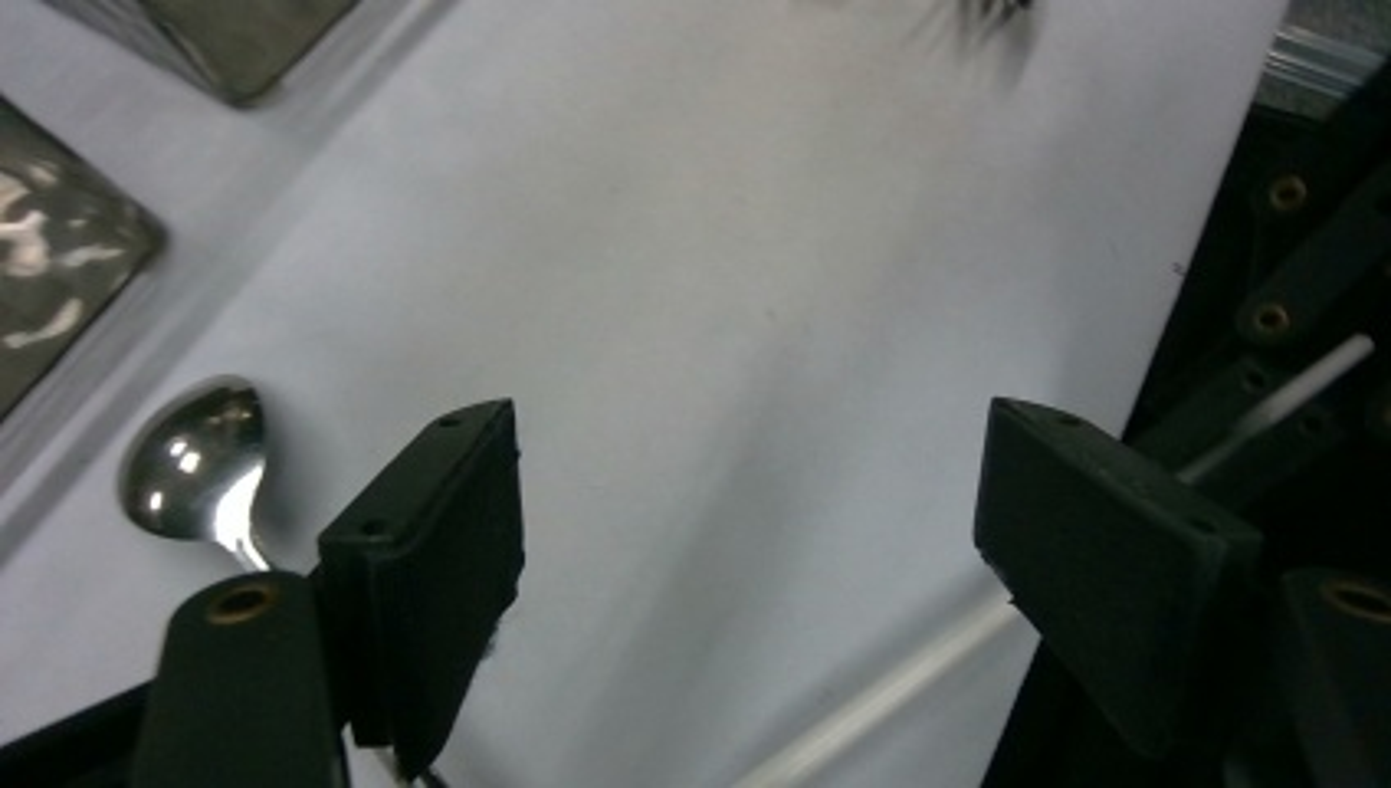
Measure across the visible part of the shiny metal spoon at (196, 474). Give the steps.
Physical size ≈ 3.1 cm
Edges: (119, 477), (260, 473)
Size in the image = √((260 − 119)² + (477 − 473)²) = 141 px
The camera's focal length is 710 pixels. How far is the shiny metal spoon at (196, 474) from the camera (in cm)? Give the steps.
Distance = focal length × physical size / size in the image = 710 × 3.1 / 141 = 15.6 cm
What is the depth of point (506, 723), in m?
0.150
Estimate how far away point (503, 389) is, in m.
0.177
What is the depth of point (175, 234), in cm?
19.3
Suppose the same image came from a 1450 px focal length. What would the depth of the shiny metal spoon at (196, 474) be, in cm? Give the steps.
Distance = focal length × physical size / size in the image = 1450 × 3.1 / 141 = 31.9 cm
